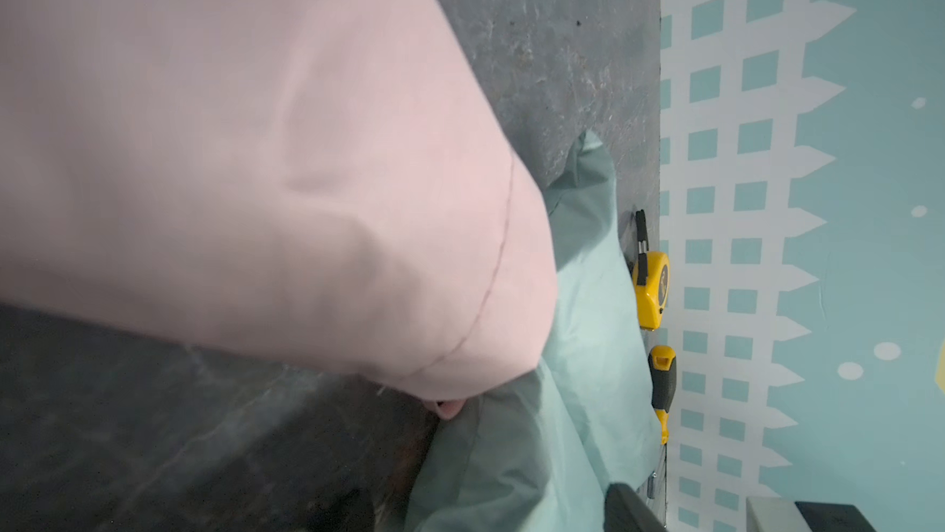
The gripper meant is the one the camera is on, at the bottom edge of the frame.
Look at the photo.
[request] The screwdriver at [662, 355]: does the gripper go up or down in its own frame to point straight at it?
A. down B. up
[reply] A
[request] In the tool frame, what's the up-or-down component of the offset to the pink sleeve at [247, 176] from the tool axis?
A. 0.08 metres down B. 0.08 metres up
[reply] B
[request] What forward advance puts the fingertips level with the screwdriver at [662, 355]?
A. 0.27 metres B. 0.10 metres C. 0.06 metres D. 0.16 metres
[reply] A
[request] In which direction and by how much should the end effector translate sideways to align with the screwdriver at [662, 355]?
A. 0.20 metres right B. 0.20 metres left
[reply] A
